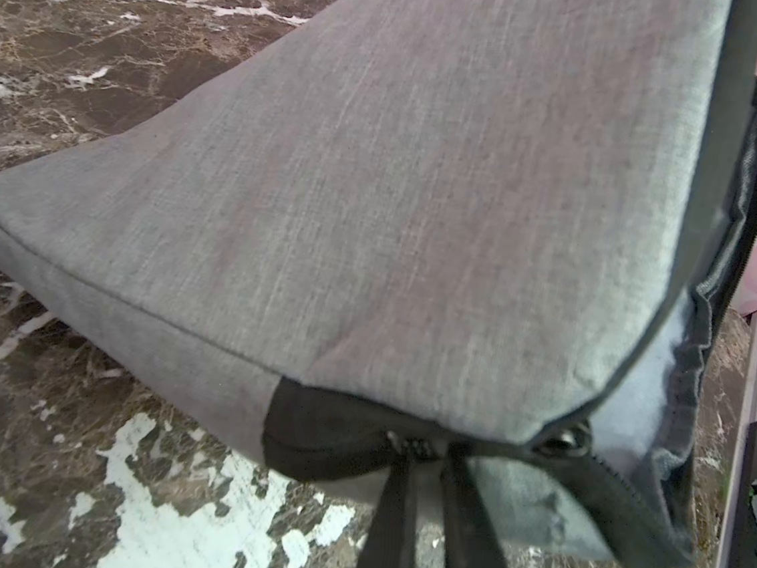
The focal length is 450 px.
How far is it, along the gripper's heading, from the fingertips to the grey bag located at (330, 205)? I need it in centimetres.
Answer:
Approx. 5.1 cm.
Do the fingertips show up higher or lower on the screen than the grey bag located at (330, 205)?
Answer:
Lower.
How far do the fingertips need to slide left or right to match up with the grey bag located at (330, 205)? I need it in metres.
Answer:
0.027 m to the left.
